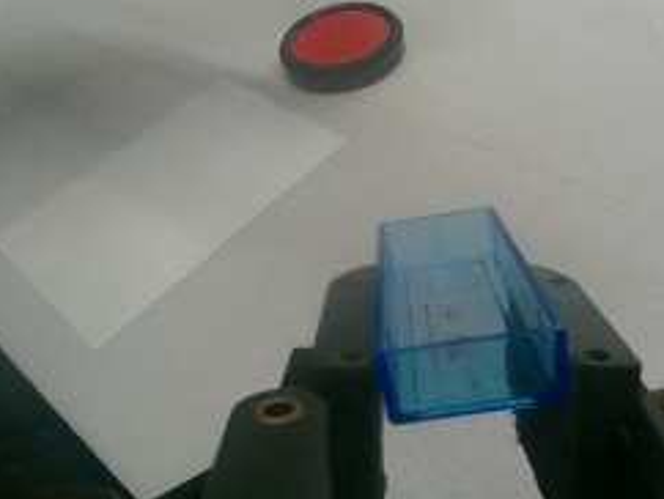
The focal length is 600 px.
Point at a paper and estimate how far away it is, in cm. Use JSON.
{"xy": [127, 231], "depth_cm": 27.7}
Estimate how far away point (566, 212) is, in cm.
24.3
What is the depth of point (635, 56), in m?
0.296
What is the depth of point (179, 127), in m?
0.319
